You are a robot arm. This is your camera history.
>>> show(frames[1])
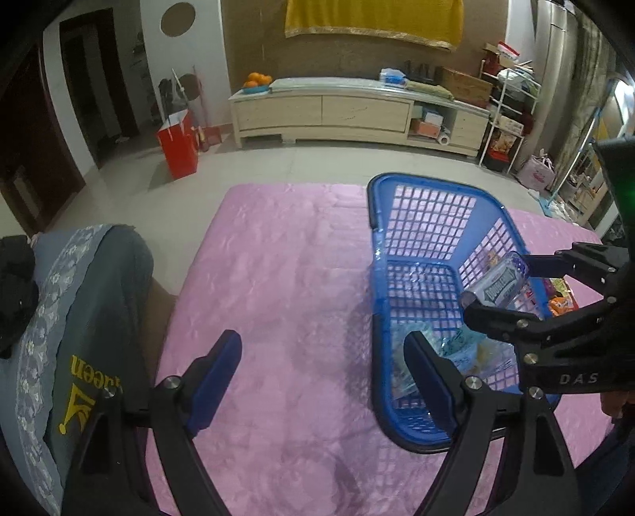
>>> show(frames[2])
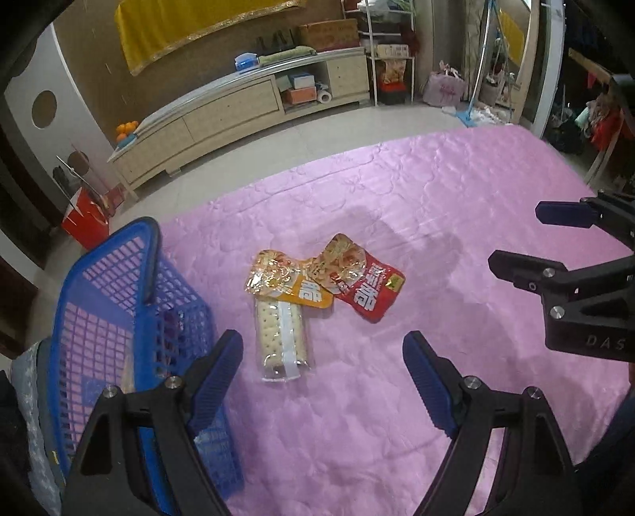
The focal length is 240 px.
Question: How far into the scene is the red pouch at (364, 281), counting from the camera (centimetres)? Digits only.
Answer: 24.3

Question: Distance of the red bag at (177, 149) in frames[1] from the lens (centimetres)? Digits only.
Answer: 112.5

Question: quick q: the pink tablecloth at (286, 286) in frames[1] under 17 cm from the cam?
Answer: no

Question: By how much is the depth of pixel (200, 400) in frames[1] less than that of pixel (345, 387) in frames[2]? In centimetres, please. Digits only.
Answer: 13.0

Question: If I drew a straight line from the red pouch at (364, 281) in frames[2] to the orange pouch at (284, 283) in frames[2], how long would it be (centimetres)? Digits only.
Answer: 8.0

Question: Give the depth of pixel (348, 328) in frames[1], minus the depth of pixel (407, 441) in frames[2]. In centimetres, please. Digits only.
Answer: 12.3

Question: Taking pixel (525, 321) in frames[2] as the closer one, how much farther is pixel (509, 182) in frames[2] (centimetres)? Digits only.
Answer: 9.9

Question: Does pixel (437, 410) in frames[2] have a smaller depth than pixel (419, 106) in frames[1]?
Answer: yes

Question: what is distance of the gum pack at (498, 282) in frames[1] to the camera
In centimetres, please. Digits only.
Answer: 13.6

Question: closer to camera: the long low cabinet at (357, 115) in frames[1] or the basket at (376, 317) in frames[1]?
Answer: basket

